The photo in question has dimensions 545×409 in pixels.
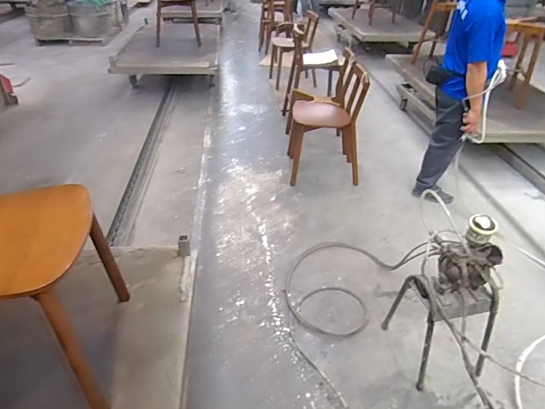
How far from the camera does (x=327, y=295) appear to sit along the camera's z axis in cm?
214.1

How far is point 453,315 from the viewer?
1515 millimetres

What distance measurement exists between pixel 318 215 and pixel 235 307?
1.043 m

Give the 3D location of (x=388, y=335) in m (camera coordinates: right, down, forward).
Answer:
(0.578, 0.652, 1.969)

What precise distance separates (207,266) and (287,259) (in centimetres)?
47.7

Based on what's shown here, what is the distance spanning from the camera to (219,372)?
1.649 m

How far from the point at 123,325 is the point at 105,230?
4.188 feet

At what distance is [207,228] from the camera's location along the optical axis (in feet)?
8.385

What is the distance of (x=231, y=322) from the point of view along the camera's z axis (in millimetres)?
1970

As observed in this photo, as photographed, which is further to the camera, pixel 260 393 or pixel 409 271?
pixel 409 271

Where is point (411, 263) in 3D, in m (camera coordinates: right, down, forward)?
(0.753, 0.318, 2.125)

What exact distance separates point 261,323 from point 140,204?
1345 mm

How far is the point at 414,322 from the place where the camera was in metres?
2.013

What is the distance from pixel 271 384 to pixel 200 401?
0.315 metres

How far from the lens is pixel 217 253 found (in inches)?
93.92

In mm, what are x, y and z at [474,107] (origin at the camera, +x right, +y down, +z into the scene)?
(1219, -587, 2379)

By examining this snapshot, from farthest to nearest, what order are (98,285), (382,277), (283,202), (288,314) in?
(283,202)
(382,277)
(288,314)
(98,285)

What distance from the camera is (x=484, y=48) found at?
2.202 meters

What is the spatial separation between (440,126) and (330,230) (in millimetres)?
1001

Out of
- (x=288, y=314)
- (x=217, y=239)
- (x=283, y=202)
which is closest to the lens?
(x=288, y=314)

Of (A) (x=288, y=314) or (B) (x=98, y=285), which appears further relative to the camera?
(A) (x=288, y=314)

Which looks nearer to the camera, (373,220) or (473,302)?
(473,302)

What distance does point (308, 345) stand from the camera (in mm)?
1848
